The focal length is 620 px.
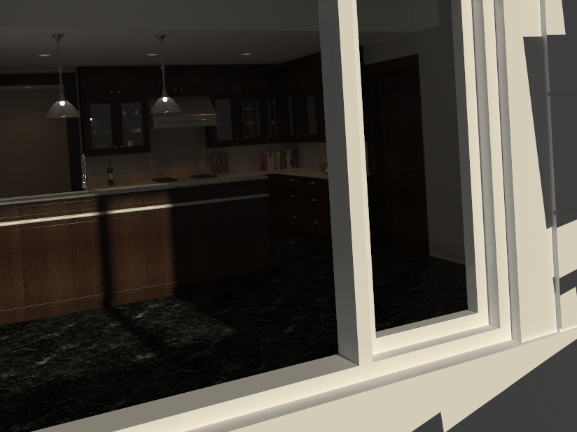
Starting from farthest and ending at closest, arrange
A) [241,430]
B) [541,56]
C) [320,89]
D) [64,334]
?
[320,89] → [64,334] → [541,56] → [241,430]

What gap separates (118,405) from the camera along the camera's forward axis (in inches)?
151

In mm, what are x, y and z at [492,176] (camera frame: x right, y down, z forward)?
(892, -174, 2708)

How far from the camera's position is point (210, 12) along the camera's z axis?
5884 mm

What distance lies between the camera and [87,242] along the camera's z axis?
18.8 ft

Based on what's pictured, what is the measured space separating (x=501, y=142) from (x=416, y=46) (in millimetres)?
4545

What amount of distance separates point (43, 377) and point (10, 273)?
152 cm

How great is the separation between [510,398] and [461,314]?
15.3 inches

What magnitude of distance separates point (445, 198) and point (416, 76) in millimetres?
1429

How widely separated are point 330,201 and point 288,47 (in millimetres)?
5552

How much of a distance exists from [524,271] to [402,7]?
15.9 ft

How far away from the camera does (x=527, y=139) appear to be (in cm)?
272

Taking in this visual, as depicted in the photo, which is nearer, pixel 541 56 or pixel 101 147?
pixel 541 56

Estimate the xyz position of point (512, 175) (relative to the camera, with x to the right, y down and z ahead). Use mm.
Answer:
(973, -176, 2693)

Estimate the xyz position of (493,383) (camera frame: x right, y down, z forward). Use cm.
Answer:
(86, 70, 270)

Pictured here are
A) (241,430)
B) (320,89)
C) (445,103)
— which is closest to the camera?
(241,430)

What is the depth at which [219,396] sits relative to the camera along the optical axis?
2290mm

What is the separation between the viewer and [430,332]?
107 inches

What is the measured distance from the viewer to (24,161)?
38.3 ft

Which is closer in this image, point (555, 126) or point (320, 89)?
point (555, 126)

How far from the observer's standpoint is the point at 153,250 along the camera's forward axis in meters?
6.00

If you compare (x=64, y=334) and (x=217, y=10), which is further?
(x=217, y=10)

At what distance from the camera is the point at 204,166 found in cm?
955
